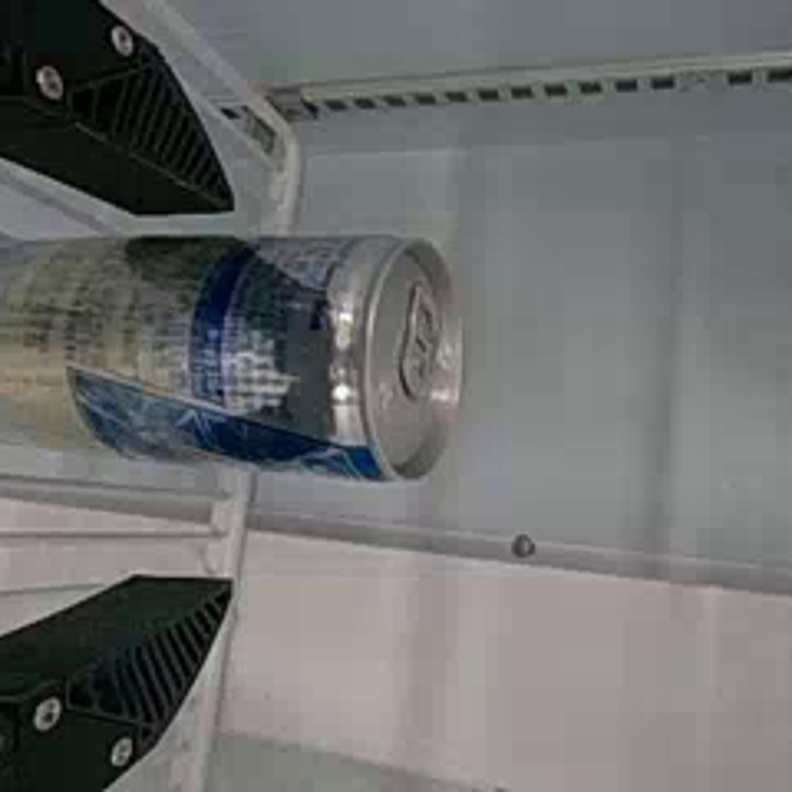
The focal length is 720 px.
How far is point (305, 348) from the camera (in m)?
0.133
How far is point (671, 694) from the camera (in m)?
0.257
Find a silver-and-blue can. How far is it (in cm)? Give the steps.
Position in the image: (153, 351)
Edge pixels: (173, 235), (173, 460)
Span in the image = 460 − 235 = 225 px
Physical span ≈ 4.8 cm
Distance = focal length × physical span / span in the image = 720 × 4.8 / 225 = 15.4 cm
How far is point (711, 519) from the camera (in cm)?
28.3
